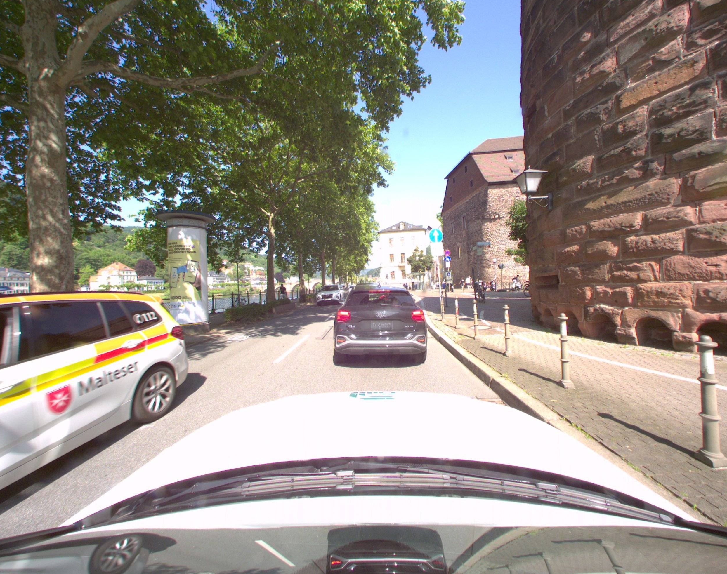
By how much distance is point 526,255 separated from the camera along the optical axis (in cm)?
788

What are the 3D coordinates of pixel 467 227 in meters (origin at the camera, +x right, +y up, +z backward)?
(16.50, 9.32, -44.70)

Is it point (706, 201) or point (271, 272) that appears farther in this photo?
point (271, 272)

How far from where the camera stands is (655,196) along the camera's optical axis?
4.59 metres

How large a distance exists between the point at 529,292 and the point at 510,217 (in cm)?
1340

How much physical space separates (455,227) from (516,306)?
39142mm

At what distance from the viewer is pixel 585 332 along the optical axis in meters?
5.86

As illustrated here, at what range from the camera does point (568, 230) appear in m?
5.98

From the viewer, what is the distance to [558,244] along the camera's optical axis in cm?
632

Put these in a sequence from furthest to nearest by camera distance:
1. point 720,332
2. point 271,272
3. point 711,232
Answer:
point 271,272, point 720,332, point 711,232

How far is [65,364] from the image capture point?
8.28 ft

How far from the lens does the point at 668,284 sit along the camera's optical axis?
4.54 m

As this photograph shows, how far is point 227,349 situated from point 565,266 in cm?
829

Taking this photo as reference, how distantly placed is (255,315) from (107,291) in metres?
11.3

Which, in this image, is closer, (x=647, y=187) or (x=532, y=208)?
(x=647, y=187)

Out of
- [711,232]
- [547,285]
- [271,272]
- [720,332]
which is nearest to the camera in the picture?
[711,232]

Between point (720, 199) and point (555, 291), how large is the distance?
290cm

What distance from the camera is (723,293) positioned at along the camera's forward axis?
159 inches

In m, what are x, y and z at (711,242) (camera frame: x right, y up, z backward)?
(5.18, 0.65, -4.11)

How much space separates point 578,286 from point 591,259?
59cm

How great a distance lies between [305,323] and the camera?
11754mm

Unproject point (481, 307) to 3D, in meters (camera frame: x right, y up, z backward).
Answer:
(5.55, -0.96, -13.22)

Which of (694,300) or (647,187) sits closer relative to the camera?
(694,300)
